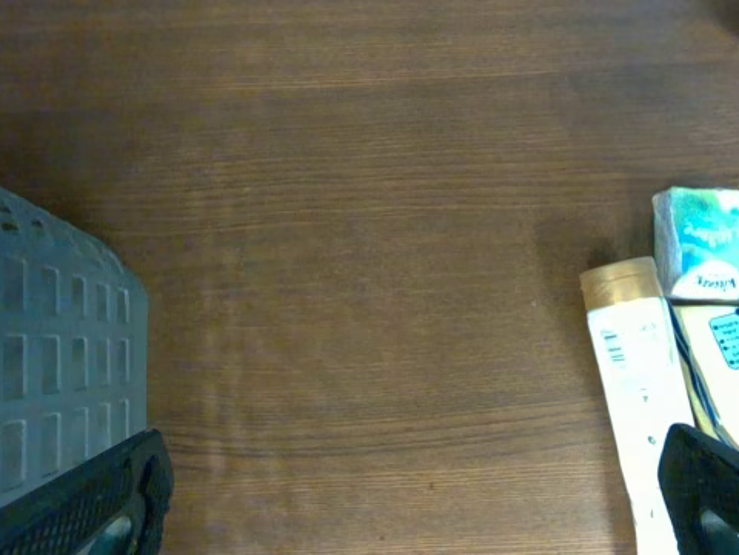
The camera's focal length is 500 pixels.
(1) what is distance between point (373, 472) and point (736, 400)
(in inches) A rough figure will do. Return JSON.
Solution: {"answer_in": 9}
(2) i need the depth for point (679, 443)
(in inches) A rough figure will do. Return JSON.
Solution: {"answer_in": 3}
(3) In this picture, how far from the camera is point (171, 124) (inches)? A rough figure will do. Return JSON.
Solution: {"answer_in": 16}
(4) What's the distance between point (736, 33) and point (679, 443) (inches)? A rough figure will do. Return JSON.
Solution: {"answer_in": 16}
